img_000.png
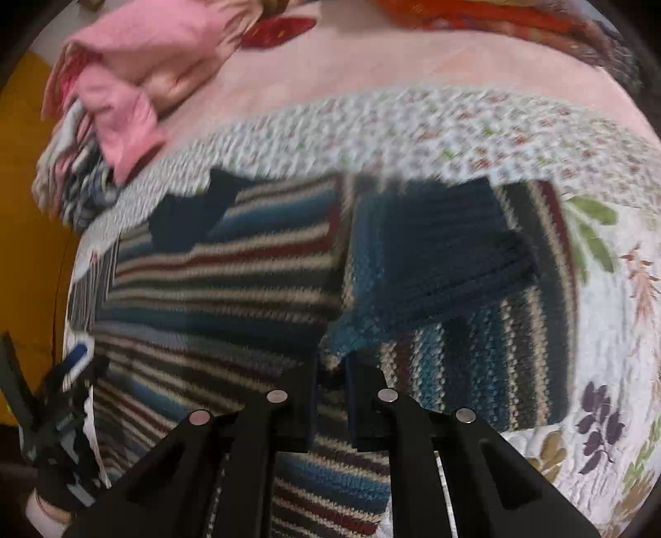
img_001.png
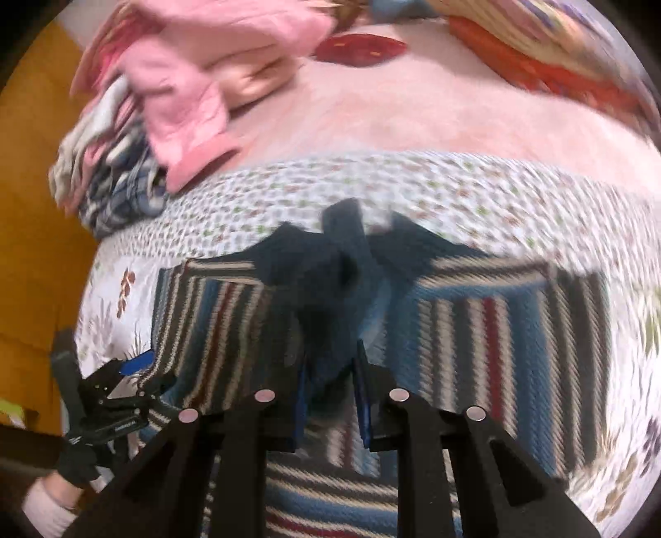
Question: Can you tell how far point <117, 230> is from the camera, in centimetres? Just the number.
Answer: 46.4

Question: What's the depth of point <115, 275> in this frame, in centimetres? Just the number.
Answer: 39.5

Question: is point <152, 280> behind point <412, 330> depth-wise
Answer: Yep.

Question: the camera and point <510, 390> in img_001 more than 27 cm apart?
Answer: Nope.

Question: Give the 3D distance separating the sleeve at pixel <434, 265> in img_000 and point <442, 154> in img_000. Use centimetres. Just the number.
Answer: 11.7

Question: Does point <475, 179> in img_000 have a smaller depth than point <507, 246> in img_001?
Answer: Yep.

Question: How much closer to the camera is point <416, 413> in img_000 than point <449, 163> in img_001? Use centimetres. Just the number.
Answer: 19.4

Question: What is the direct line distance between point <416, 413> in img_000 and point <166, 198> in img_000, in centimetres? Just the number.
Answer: 38.7

